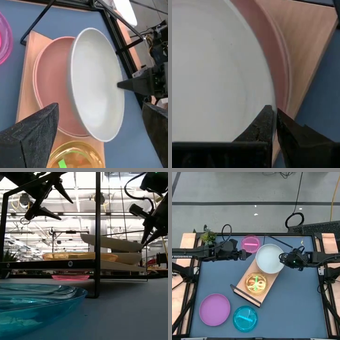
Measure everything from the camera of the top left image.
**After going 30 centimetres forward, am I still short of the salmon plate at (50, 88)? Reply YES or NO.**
NO.

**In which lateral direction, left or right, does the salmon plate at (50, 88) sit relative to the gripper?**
left

